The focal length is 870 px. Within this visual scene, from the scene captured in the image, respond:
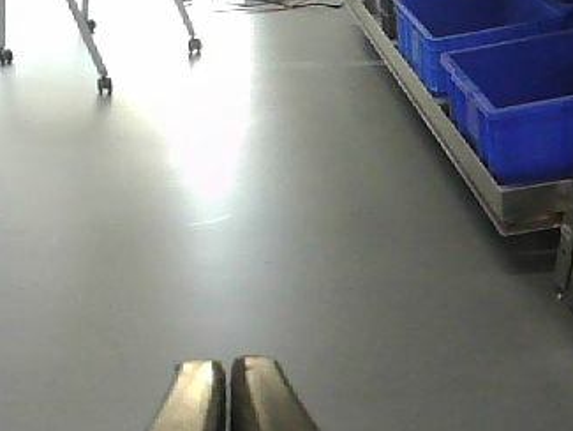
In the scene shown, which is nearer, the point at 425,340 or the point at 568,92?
the point at 425,340

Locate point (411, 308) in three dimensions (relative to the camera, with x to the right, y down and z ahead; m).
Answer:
(0.246, 0.184, 1.757)

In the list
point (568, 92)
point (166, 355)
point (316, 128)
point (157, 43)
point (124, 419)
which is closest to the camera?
point (124, 419)

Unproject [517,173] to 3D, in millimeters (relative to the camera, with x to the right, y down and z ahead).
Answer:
(450, -81, 1756)

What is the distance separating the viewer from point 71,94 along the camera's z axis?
278.3cm

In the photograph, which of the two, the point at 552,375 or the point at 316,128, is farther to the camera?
the point at 316,128

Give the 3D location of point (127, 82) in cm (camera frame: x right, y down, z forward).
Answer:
(-52.9, -44.4, 287.6)

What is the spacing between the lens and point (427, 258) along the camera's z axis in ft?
6.294

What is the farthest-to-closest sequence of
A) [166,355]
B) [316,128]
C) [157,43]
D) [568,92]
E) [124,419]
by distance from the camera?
1. [157,43]
2. [316,128]
3. [568,92]
4. [166,355]
5. [124,419]

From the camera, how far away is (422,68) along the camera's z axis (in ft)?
7.233

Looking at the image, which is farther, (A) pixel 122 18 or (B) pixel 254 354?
(A) pixel 122 18

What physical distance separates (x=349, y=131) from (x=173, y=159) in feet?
1.705

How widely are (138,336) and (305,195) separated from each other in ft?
2.214

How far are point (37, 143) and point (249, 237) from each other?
807 millimetres

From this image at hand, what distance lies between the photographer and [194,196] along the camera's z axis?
85.56 inches

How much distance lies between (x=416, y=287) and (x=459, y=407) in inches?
14.33

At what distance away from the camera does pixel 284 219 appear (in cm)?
207.5

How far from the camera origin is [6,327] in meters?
1.687

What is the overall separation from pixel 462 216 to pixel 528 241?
165mm

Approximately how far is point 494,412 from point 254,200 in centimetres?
86.1

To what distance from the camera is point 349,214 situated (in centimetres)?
209.1

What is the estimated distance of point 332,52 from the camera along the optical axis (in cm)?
311.5

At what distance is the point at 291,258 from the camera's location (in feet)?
6.298
